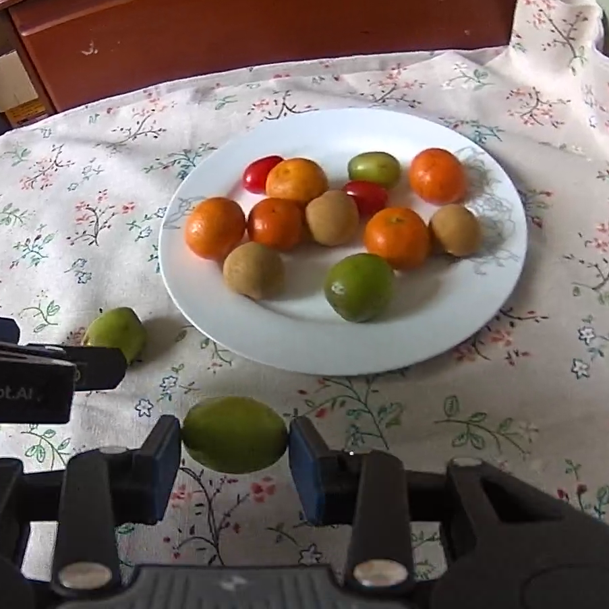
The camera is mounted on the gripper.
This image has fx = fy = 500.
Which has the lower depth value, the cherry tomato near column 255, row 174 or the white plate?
the white plate
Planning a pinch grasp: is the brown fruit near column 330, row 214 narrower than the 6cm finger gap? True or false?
true
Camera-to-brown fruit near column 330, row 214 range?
25.1cm
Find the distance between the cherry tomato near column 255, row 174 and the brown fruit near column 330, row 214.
6.2cm
